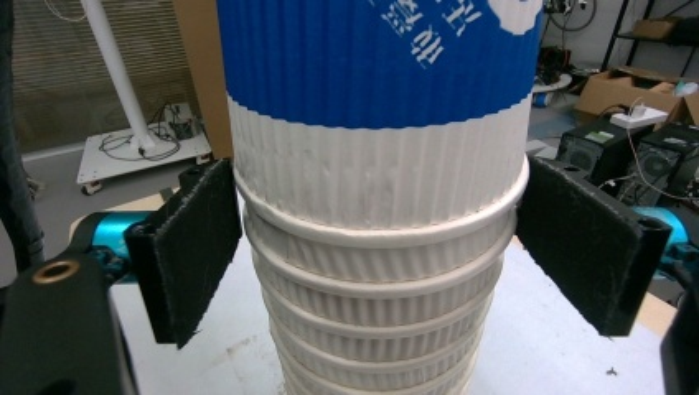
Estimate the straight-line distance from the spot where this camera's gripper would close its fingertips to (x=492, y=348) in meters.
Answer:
0.306

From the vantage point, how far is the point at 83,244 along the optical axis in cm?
7.7

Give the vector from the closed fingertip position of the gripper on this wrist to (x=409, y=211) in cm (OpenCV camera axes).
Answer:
(0.2, -0.4, -4.8)

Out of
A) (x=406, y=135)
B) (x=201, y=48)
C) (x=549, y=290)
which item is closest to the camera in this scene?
(x=406, y=135)

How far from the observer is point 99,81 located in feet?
7.579

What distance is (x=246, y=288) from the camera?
0.427 m

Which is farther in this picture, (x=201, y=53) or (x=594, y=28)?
(x=594, y=28)

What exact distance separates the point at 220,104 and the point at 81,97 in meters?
1.142

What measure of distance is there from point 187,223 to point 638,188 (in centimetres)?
181.8

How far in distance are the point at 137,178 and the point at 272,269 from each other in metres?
2.139

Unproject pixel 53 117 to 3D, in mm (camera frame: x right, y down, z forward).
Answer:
(-1876, -504, 2257)

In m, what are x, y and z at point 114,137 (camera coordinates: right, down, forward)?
(-1.427, -0.363, 2.166)

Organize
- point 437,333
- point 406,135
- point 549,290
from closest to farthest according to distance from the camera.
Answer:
point 406,135
point 437,333
point 549,290

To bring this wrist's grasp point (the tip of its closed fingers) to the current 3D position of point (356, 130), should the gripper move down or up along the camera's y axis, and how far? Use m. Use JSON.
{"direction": "up", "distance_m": 0.017}

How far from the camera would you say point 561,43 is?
3.050 metres

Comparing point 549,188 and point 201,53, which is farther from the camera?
point 201,53

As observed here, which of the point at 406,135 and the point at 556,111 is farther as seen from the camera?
the point at 556,111

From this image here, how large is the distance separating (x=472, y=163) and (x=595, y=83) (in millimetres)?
2863

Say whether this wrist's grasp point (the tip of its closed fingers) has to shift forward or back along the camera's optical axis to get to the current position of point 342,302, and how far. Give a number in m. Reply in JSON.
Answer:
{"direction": "back", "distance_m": 0.035}

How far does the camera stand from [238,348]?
0.361 m

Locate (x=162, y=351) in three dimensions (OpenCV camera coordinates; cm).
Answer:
(-18.9, 15.7, 36.0)

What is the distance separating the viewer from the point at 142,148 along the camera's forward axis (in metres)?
1.977

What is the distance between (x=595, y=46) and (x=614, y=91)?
956 millimetres

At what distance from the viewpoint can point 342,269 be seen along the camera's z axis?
7.2cm

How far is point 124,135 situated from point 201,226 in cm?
253.1

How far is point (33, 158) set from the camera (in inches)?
85.96

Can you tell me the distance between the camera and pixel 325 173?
0.205ft
